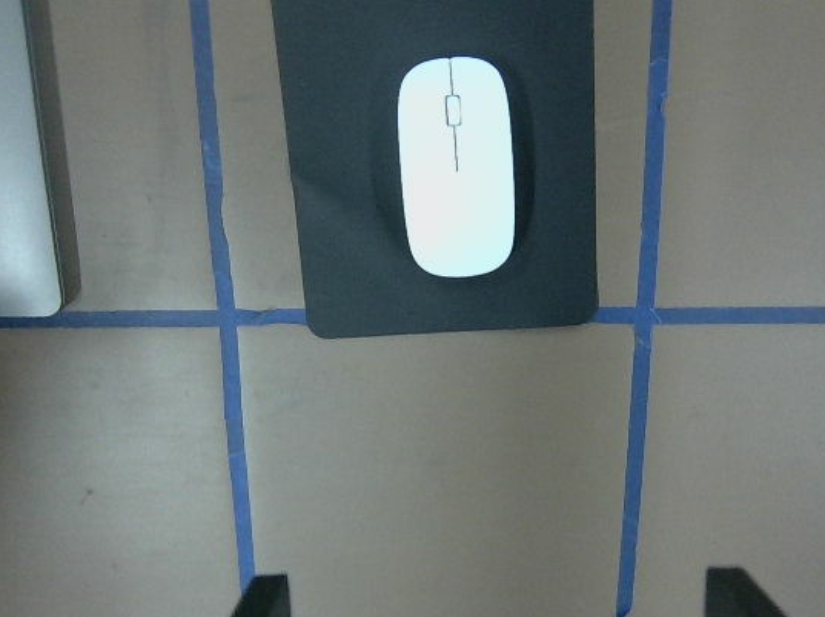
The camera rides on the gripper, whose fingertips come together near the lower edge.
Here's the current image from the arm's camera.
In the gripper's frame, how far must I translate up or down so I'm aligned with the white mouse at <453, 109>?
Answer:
14.8 cm up
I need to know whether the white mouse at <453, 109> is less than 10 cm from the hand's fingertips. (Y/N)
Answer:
N
